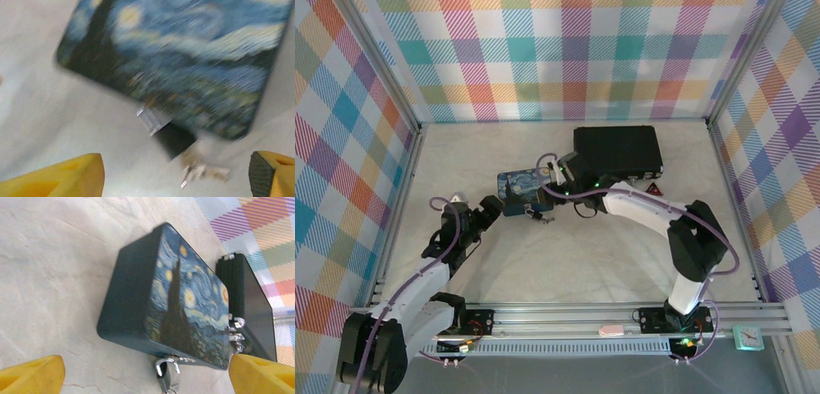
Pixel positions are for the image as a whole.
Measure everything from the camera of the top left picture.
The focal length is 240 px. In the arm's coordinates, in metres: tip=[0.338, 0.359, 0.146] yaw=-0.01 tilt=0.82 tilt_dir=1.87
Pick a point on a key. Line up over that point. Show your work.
Key: pixel (208, 172)
Going straight down, the gripper lands at: (222, 157)
Error right in the image ≈ -0.014 m
Error up in the image ≈ -0.012 m
Image right, in the arm's axes = (cos(yaw), sin(yaw)) = (cos(-0.01), sin(-0.01)) = (1.000, -0.010)
Image up, in the arm's axes = (-sin(yaw), cos(yaw)) = (0.010, 1.000)
Move = error right · image right + error up · image up = -0.014 · (1.000, -0.010) + (-0.012) · (0.010, 1.000) = (-0.014, -0.012) m
New position = tip + move = (0.338, 0.359) + (-0.014, -0.012) = (0.324, 0.347) m
Length of the move = √((-0.014)² + (-0.012)²) = 0.018 m
Lined up before moving (within 0.02 m)? 0.018 < 0.02, so yes
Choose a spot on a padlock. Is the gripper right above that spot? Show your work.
Padlock: pixel (172, 138)
Going straight down, the gripper lands at: (222, 157)
Error right in the image ≈ -0.042 m
Error up in the image ≈ 0.017 m
Image right, in the arm's axes = (cos(yaw), sin(yaw)) = (cos(-0.01), sin(-0.01)) = (1.000, -0.010)
Image up, in the arm's axes = (-sin(yaw), cos(yaw)) = (0.010, 1.000)
Move = error right · image right + error up · image up = -0.042 · (1.000, -0.010) + 0.017 · (0.010, 1.000) = (-0.042, 0.017) m
New position = tip + move = (0.338, 0.359) + (-0.042, 0.017) = (0.296, 0.376) m
Length of the move = √((-0.042)² + 0.017²) = 0.045 m
Lined up (within 0.02 m)? 0.045 ≥ 0.02, so no
